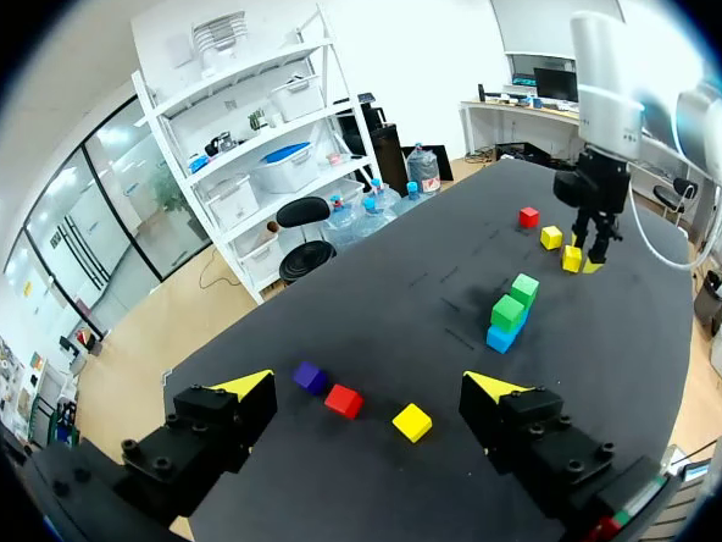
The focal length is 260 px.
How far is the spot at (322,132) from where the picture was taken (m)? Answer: 1.77
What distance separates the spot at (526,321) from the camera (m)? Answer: 0.30
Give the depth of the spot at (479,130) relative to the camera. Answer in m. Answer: 2.44
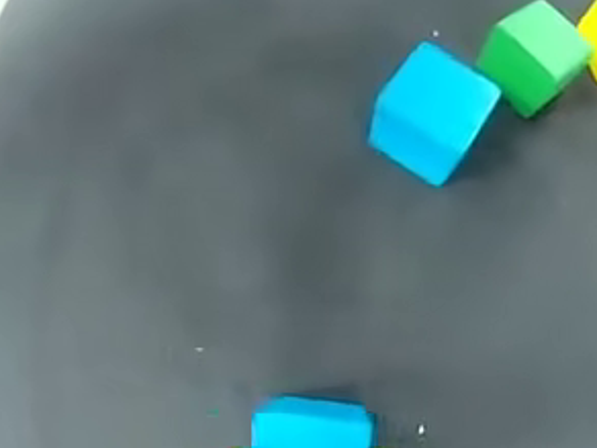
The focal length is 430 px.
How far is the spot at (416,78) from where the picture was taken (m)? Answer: 0.12
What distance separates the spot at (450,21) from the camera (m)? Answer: 0.16
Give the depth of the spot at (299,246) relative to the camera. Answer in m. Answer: 0.14
